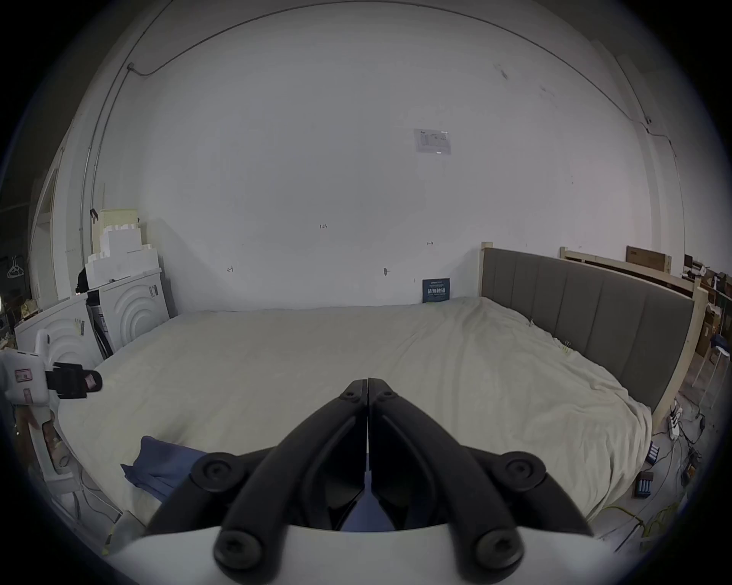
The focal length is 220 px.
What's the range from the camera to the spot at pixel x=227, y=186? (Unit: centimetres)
108.5 centimetres.

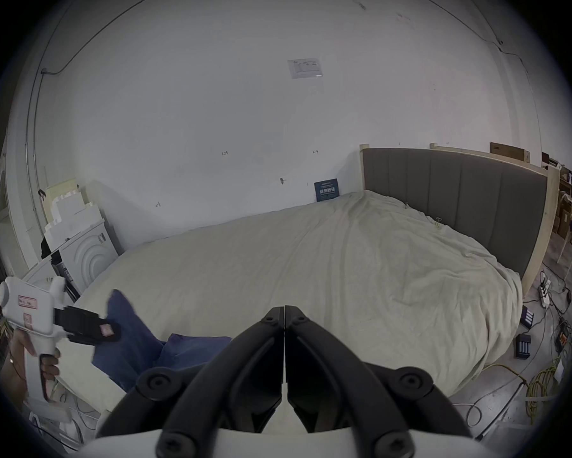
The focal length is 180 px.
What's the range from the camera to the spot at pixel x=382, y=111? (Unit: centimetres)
108.2 centimetres.

